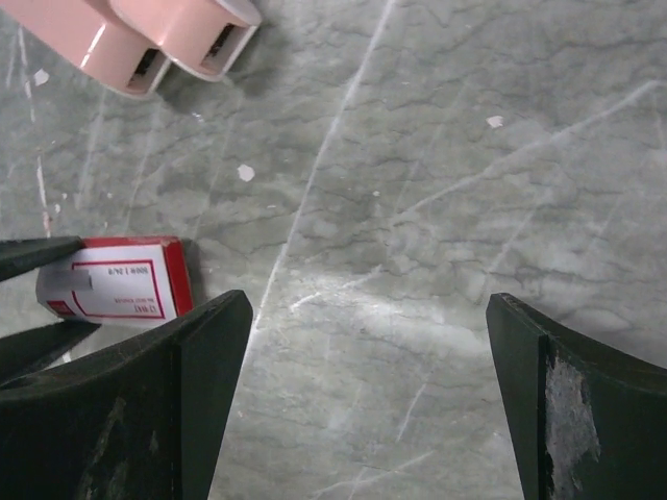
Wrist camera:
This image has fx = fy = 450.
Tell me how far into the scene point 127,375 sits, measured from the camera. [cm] 8.6 cm, roughly.
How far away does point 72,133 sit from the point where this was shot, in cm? The depth is 22.0 cm.
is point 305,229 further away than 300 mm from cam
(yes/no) No.
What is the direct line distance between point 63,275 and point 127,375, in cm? That's roughly 15.5 cm.
